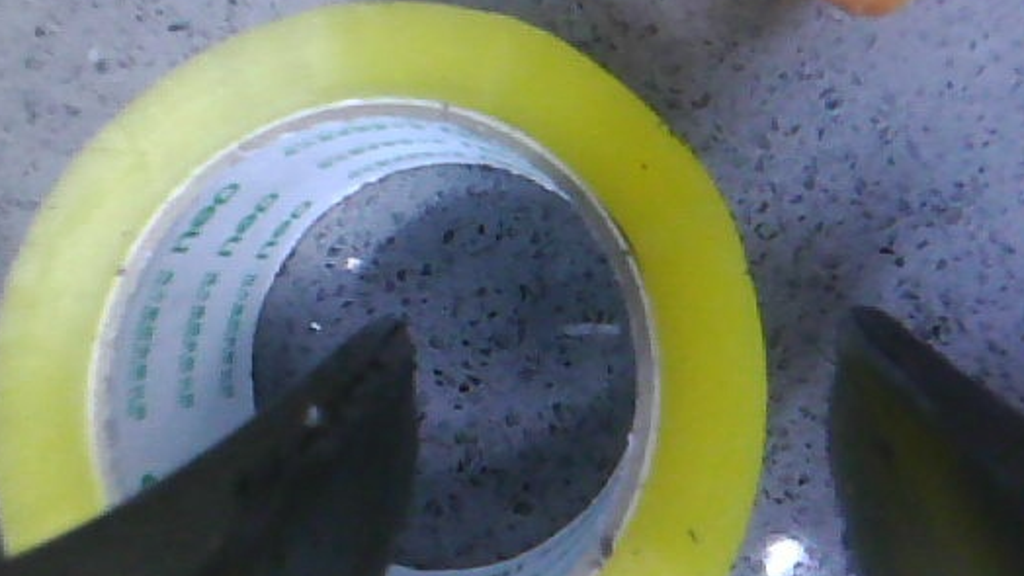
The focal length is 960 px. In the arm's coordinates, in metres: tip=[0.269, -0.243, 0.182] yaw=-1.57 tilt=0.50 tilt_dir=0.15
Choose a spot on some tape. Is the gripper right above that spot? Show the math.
Tape: pixel (155, 250)
Where the gripper would land: (618, 409)
Gap right in the picture ≈ -0.070 m
Gap up in the picture ≈ 0.020 m
Picture right, in the arm's axes = (cos(yaw), sin(yaw)) = (cos(-1.57), sin(-1.57)) = (0.001, -1.000)
Picture up, in the arm's axes = (-sin(yaw), cos(yaw)) = (1.000, 0.001)
Move = gap right × picture right + gap up × picture up = -0.070 × (0.001, -1.000) + 0.020 × (1.000, 0.001) = (0.020, 0.070) m
Goal = tip + move = (0.269, -0.243) + (0.020, 0.070) = (0.289, -0.173) m
Length of the move = √(0.020² + 0.070²) = 0.073 m
Lined up (within 0.02 m)? 0.073 ≥ 0.02, so no
